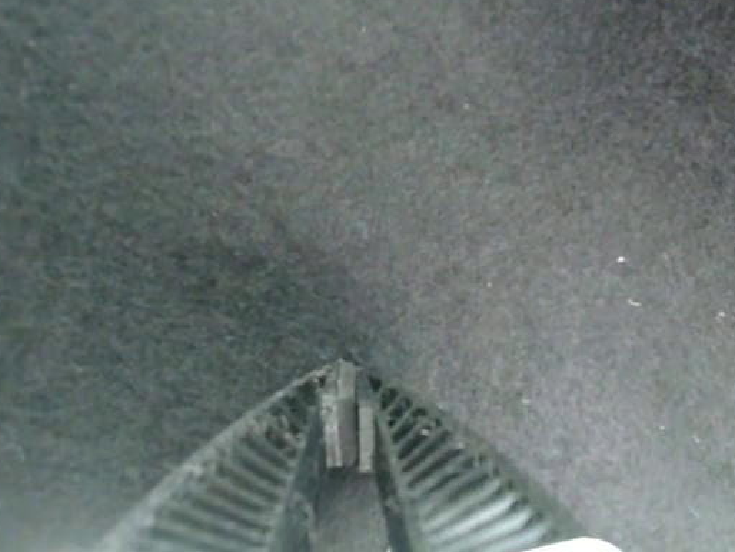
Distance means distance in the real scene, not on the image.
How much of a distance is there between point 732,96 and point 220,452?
162 mm

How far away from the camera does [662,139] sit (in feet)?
0.562

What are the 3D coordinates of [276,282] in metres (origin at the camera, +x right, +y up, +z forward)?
(-0.022, -0.002, 0.157)

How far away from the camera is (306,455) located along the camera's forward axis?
10.5cm

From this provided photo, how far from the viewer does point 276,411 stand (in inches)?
4.50

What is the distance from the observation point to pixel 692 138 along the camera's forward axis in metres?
0.172

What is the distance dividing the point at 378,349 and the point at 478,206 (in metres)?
0.047

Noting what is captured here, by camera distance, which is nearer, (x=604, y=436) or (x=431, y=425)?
(x=431, y=425)

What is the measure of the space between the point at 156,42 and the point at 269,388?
0.090 m

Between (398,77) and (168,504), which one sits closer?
(168,504)

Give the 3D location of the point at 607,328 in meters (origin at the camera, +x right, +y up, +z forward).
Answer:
(0.064, -0.014, 0.170)

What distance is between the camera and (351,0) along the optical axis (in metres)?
0.166

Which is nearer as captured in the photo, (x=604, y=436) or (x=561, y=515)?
(x=561, y=515)

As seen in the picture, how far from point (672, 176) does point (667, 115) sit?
0.055 feet

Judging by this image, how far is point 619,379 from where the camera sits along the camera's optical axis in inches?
6.68

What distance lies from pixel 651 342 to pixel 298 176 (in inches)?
4.09

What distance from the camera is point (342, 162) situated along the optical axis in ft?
0.551

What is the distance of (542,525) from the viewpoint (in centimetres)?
8.7

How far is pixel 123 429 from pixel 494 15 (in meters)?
0.136

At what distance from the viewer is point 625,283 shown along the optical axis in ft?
0.558

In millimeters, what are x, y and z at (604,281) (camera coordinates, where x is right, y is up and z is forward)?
(64, -1, 170)
